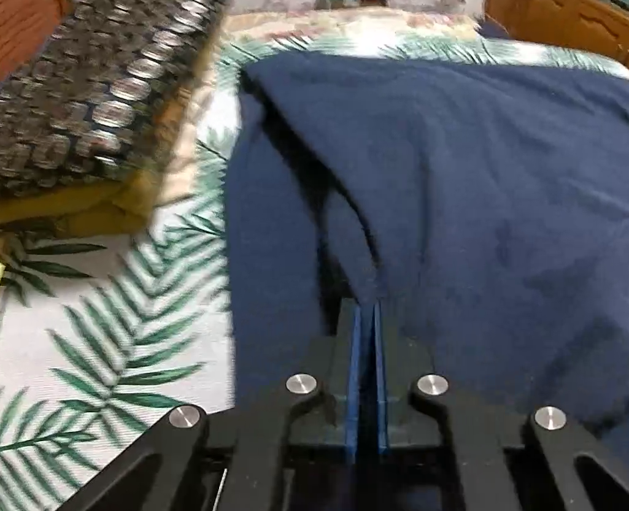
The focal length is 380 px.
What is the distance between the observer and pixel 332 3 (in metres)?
1.540

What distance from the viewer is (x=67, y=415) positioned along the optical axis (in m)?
0.125

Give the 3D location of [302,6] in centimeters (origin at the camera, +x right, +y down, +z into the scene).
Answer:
(-10.2, -130.7, 170.2)

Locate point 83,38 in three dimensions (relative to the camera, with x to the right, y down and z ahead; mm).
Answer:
(-189, -160, 221)

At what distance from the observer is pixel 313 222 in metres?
0.175

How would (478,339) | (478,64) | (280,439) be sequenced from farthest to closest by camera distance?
(478,64) → (478,339) → (280,439)

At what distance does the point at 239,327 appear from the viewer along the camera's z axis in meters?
0.149

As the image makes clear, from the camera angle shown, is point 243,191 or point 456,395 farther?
point 243,191

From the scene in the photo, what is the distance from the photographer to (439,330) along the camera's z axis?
13.2 cm

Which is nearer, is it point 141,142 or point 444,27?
point 141,142

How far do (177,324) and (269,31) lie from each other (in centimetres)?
119.1

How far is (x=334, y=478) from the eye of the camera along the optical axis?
107mm

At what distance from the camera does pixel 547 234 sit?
15.9 centimetres

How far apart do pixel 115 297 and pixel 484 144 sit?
216 mm

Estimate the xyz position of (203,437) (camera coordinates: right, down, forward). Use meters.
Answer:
(-0.023, 0.036, 0.068)

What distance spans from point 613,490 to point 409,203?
14.5cm

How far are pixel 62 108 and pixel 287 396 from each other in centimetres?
15.9

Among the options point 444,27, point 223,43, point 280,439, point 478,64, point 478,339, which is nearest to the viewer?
point 280,439

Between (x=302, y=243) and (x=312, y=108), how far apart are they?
0.328 feet

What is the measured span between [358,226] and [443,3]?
221.8cm

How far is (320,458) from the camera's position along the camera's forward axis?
7.1 cm

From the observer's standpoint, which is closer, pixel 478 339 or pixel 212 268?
pixel 478 339

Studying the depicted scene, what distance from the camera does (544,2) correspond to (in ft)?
4.286
